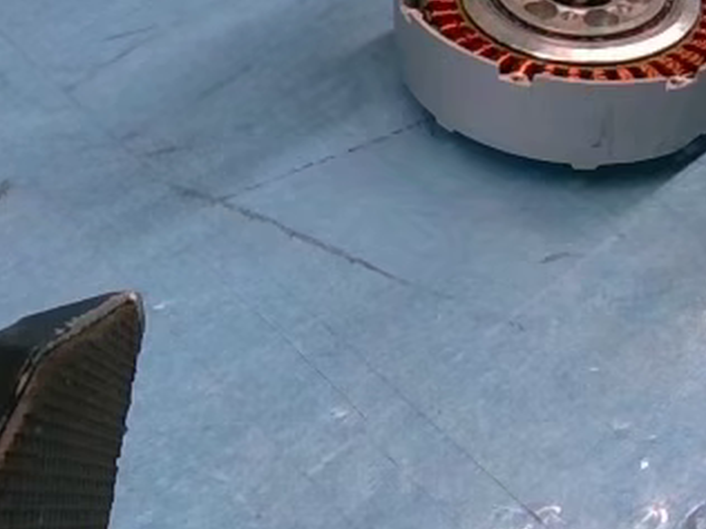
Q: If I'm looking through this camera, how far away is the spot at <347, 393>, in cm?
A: Estimated at 17.8 centimeters.
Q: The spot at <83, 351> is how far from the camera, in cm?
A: It's about 8.7 centimeters away.
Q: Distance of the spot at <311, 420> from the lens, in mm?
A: Close to 174 millimeters.
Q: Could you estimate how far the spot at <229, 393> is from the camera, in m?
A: It's 0.179 meters away.
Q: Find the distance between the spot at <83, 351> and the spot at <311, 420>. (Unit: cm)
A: I'd say 9.3 centimeters.
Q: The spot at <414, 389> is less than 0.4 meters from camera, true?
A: yes
